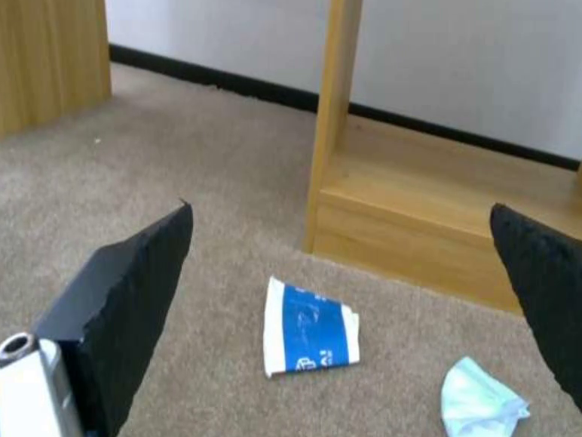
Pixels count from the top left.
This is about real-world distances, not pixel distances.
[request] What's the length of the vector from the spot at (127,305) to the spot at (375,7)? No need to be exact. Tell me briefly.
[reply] Roughly 117cm in a straight line.
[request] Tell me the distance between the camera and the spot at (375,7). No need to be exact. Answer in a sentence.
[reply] It's 111cm away.
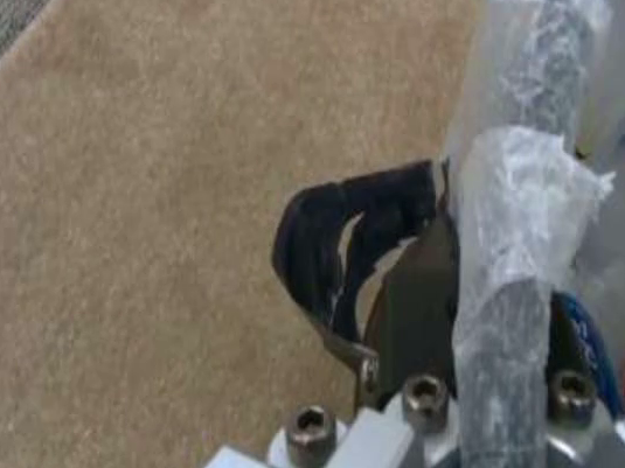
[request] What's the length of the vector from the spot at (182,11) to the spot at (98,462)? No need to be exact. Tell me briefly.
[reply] Roughly 34cm in a straight line.
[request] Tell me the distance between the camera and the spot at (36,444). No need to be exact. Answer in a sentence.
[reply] It's 45cm away.
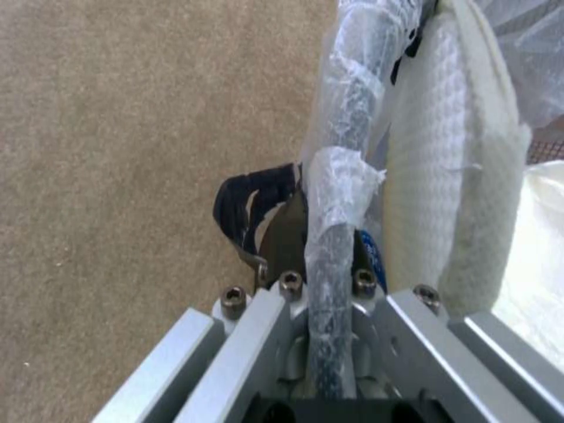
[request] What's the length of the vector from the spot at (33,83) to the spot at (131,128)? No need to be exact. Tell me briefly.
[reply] Roughly 12cm in a straight line.
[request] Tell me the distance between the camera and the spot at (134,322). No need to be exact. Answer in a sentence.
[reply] It's 32cm away.
